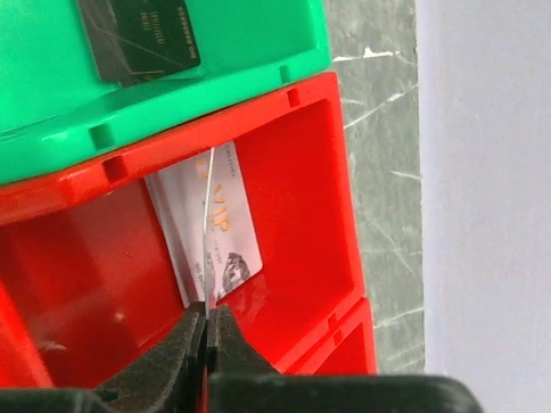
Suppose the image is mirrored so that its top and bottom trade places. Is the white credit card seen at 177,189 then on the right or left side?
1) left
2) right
1
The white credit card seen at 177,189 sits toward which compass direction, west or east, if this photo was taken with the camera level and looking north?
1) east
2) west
2
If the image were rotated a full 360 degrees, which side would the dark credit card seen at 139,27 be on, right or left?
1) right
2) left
2
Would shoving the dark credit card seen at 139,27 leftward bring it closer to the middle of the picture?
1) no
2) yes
1
